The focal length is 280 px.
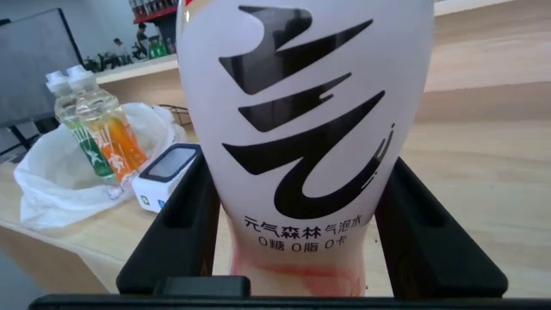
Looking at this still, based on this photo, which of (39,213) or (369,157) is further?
(39,213)

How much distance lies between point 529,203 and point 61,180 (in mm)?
786

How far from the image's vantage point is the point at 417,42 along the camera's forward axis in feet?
0.20

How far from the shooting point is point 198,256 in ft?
0.24

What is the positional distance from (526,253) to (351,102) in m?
0.30

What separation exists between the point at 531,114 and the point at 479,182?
7.19 inches

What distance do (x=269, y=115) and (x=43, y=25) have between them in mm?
1109

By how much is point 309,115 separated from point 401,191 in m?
0.05

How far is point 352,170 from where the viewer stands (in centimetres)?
7.5

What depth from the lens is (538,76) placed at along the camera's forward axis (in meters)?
0.46

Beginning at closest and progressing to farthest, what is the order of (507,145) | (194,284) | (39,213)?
(194,284), (507,145), (39,213)

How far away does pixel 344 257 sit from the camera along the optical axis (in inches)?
3.83

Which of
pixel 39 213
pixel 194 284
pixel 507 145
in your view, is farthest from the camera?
pixel 39 213

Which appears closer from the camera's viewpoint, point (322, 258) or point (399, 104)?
point (399, 104)

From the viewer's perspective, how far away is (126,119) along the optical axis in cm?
51.8

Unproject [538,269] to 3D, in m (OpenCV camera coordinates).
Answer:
(0.227, 0.096, 0.239)

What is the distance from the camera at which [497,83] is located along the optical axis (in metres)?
0.49

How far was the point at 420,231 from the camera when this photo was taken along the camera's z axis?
7.7 cm

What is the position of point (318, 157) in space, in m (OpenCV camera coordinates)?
(0.011, 0.000, 0.070)

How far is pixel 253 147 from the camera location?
71mm

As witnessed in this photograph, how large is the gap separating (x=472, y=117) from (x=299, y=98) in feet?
1.63

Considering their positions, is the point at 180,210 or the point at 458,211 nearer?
the point at 180,210

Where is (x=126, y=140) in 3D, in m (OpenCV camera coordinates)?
(-0.270, -0.029, 0.516)
